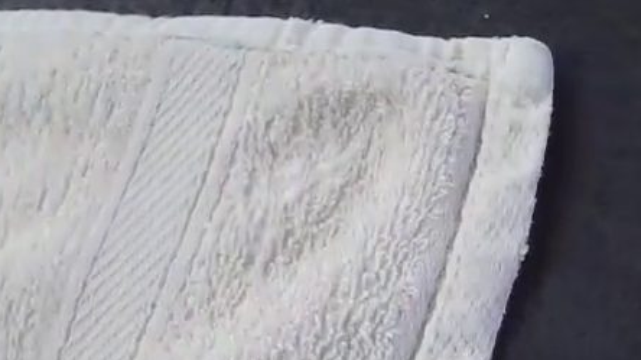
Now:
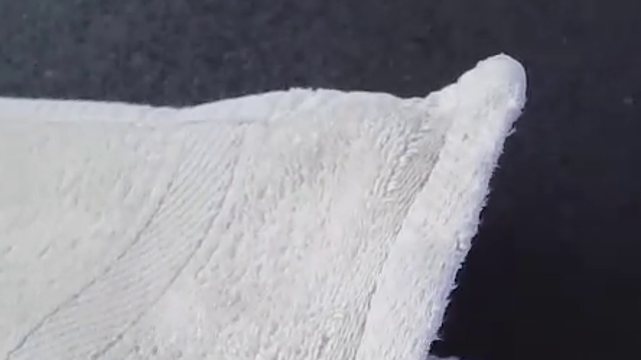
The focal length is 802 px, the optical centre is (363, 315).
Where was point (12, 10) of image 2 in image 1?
out of view
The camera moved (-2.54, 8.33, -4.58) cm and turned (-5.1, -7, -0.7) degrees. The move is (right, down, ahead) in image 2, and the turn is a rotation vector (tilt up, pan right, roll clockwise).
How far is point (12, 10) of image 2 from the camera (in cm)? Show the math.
Match in image 1: out of view, so can't triangulate
Estimated depth ~ 27.0 cm
